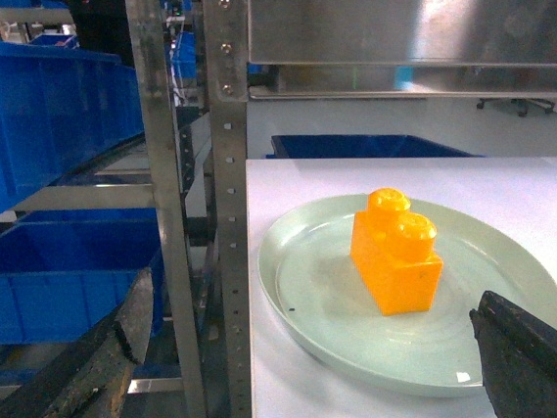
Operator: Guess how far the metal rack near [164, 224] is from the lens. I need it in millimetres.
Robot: 573 millimetres.
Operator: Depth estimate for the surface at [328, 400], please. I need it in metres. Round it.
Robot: 0.19 metres.
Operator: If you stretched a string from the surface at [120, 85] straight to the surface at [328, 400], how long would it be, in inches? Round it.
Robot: 31 inches.
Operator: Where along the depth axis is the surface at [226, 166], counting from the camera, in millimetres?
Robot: 561 millimetres.
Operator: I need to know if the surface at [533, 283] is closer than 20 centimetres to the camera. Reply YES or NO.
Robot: NO.
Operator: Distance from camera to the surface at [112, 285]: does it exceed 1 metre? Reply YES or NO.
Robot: NO.
